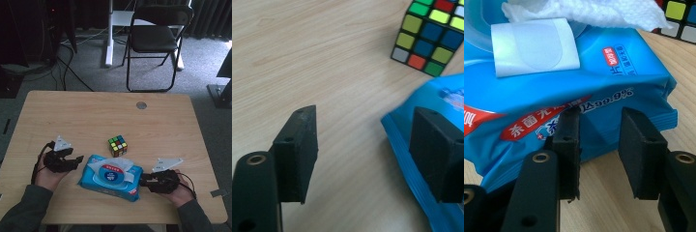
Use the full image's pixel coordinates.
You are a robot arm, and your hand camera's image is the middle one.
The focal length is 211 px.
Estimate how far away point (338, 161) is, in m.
0.169
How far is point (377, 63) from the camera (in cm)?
22.5
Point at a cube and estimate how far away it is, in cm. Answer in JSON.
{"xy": [434, 37], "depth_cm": 18.6}
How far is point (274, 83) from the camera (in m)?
0.204
